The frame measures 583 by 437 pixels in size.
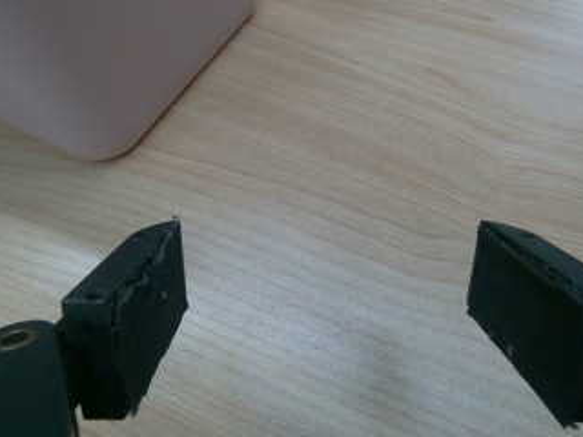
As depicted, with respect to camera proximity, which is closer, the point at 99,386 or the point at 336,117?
the point at 99,386

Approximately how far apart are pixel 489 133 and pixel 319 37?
0.105 meters

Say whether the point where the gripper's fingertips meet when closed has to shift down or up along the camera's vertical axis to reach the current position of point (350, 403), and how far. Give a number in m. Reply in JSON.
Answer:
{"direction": "down", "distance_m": 0.056}

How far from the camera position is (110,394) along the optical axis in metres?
0.065

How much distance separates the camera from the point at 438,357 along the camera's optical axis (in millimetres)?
139

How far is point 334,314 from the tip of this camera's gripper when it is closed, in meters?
0.046

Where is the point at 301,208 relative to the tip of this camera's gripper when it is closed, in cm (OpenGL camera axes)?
(-0.5, 1.1, -5.6)

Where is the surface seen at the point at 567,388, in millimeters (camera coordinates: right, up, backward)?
(48, -30, -68)

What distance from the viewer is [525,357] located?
78 millimetres

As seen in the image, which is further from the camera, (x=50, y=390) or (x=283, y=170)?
(x=283, y=170)

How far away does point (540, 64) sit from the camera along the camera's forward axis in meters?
0.211

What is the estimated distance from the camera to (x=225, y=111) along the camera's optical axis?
0.194 meters

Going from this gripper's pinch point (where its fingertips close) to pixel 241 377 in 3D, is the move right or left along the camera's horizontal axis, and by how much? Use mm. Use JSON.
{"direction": "left", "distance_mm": 26}

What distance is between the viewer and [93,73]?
0.147 m

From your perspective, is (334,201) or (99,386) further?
(334,201)

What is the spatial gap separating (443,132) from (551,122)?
0.054 m

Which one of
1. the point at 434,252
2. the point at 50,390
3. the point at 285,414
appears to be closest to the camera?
the point at 50,390

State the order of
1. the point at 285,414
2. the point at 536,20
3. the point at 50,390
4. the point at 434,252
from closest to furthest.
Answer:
the point at 50,390 → the point at 285,414 → the point at 434,252 → the point at 536,20

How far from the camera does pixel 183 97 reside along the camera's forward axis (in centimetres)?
19.9

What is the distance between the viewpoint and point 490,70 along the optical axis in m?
0.209

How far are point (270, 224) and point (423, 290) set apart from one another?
0.066 metres

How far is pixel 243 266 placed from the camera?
6.13 inches

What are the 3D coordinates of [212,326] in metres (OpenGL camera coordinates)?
(-0.029, -0.040, -0.145)

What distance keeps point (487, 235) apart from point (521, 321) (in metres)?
0.019

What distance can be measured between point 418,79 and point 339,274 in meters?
0.117

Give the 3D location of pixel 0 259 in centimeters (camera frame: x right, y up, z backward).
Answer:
(-11.6, -1.6, -15.7)

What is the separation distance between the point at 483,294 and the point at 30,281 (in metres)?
0.158
